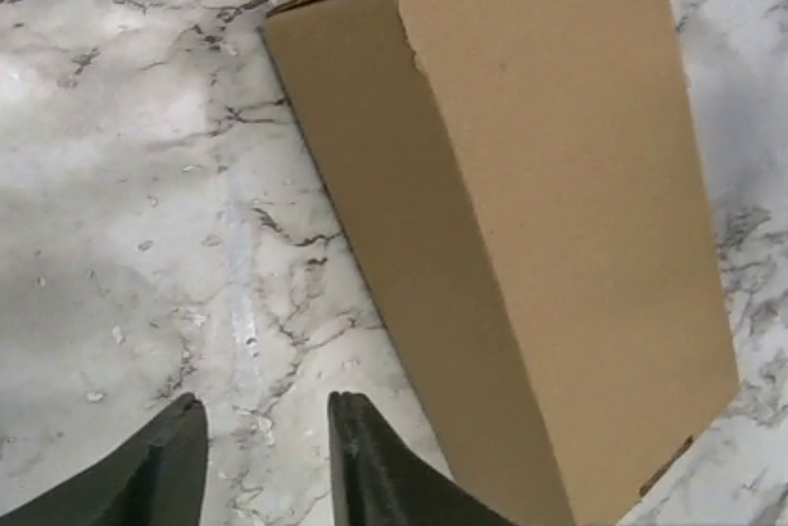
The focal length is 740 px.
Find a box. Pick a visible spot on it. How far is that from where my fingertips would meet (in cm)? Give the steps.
Where the fingertips would meet: pixel (267, 408), depth: about 14.9 cm
Box: pixel (482, 70), depth: about 17.1 cm
Forward = object depth - fingertip depth = 17.1 - 14.9 = 2.2 cm
Right of the fingertips: about 4.9 cm
Down from the fingertips: about -7.5 cm
Straight-line distance = sqrt(forward^2 + right^2 + down^2) = sqrt(2.2^2 + 4.9^2 + (-7.5)^2) = 9.2 cm
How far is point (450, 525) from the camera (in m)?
0.081
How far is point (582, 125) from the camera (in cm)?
19.2
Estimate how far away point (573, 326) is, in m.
0.204
